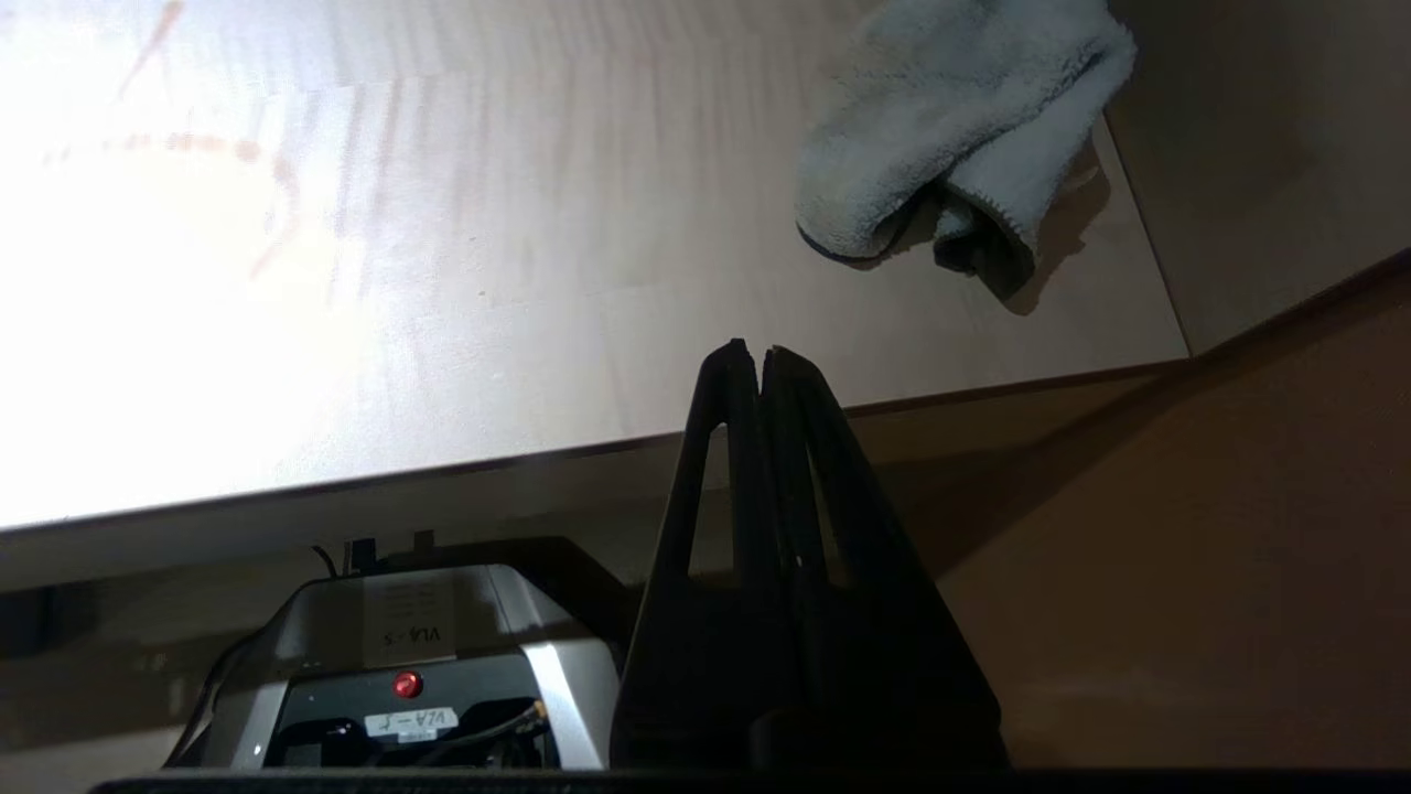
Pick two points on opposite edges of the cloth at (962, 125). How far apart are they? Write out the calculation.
Physical size ≈ 10.1 cm
Opposite edges: (845, 68), (1067, 177)
Size in the image = √((1067 - 845)² + (177 - 68)²) = 247 px
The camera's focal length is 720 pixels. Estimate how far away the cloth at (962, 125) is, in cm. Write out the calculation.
Depth = focal length × physical size / size in the image = 720 × 10.1 / 247 = 29.4 cm
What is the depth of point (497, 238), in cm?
33.2
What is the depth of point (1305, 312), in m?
0.270
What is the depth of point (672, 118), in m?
0.349
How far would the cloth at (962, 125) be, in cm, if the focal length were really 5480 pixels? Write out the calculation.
Depth = focal length × physical size / size in the image = 5480 × 10.1 / 247 = 224.1 cm
